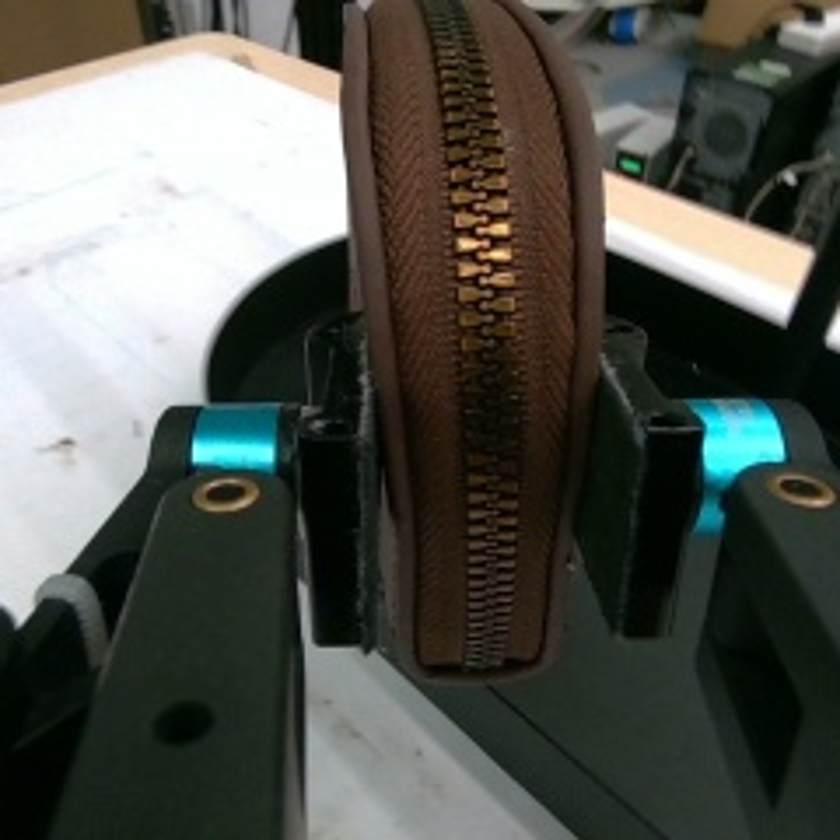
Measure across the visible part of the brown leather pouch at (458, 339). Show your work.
Real size ≈ 2.8 cm
Opposite edges: (372, 345), (599, 330)
Size in the image = √((599 - 372)² + (345 - 330)²) = 227 px
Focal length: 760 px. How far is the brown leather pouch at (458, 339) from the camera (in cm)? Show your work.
Distance from the camera = focal length × real size / size in the image = 760 × 2.8 / 227 = 9.4 cm
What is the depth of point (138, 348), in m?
0.278
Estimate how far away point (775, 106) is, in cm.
126.8
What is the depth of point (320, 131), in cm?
42.2
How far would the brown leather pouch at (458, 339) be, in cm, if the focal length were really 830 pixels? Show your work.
Distance from the camera = focal length × real size / size in the image = 830 × 2.8 / 227 = 10.2 cm
